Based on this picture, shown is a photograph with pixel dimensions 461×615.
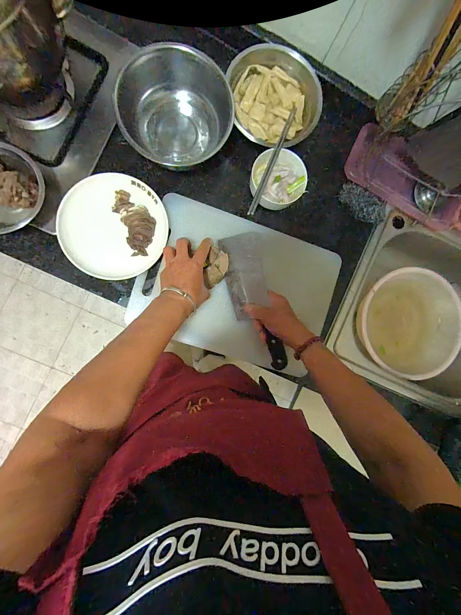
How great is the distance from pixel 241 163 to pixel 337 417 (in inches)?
19.36

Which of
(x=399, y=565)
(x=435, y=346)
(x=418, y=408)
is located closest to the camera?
(x=399, y=565)

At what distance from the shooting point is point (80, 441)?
24.9cm

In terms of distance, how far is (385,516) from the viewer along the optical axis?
0.853 feet

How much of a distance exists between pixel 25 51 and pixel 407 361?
3.158 feet

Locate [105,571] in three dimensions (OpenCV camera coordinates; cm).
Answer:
(-6.5, 13.6, 13.5)

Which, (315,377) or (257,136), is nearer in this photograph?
(315,377)

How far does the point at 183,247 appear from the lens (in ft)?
1.47

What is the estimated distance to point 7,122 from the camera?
1.538 ft

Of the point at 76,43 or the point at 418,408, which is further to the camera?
the point at 418,408

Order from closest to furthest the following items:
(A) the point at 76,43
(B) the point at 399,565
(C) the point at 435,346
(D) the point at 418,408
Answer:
(B) the point at 399,565, (A) the point at 76,43, (D) the point at 418,408, (C) the point at 435,346

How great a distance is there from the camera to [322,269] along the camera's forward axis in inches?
21.27

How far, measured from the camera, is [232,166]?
0.53 m

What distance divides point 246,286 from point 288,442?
1.122ft

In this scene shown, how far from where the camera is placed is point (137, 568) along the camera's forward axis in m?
0.13

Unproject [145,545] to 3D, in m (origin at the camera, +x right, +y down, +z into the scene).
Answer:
(-0.046, 0.130, 0.142)

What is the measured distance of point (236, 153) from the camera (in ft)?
1.71

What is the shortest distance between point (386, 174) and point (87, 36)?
603 millimetres

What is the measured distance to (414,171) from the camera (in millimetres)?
529

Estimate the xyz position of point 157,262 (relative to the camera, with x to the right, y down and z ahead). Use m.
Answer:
(-0.140, -0.087, 0.503)

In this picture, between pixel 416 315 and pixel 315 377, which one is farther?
pixel 416 315

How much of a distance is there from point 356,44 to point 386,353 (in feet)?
2.14

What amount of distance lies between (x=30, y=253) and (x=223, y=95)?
1.468 ft
